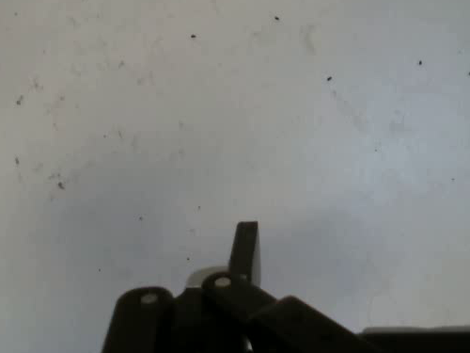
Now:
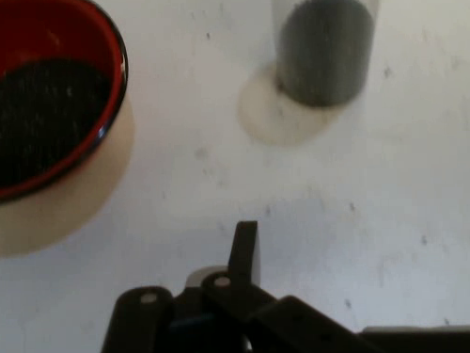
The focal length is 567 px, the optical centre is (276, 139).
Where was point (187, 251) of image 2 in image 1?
[49, 48]
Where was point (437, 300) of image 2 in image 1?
[265, 6]
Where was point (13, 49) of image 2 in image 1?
out of view
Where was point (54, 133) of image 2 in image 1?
out of view
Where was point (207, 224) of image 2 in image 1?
[59, 21]
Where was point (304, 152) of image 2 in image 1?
out of view
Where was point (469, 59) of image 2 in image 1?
out of view
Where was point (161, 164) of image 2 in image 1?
out of view
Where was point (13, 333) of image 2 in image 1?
out of view
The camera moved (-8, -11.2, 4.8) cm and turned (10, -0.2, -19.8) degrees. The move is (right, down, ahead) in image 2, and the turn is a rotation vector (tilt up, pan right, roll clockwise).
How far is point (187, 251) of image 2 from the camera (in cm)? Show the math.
Same point in image 1: (49, 48)
Lens distortion: small
With the camera's turn undone = (49, 48) rotated by (-10, 0.2, 19.8) degrees = (83, 77)
Parallax in y = 77 - 251 = -174 px
Pixels from centre = 77 - 139 = -62 px
Depth = (focal length * move down - pixels from centre * move ahead) / parallax = (567 * (-11.2) - (-62) * 4.8) / (-174) = (-6350.4 - (-297.6)) / (-174) = -6052.8 / (-174) = 34.8 cm
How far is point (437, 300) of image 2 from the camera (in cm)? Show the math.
Same point in image 1: (265, 6)
Lens distortion: small
With the camera's turn undone = (265, 6) rotated by (-10, 0.2, 19.8) degrees = (295, 110)
Parallax in y = 110 - 300 = -190 px
Pixels from centre = 110 - 139 = -29 px
Depth = (focal length * move down - pixels from centre * move ahead) / parallax = (567 * (-11.2) - (-29) * 4.8) / (-190) = (-6350.4 - (-139.2)) / (-190) = -6211.2 / (-190) = 32.7 cm
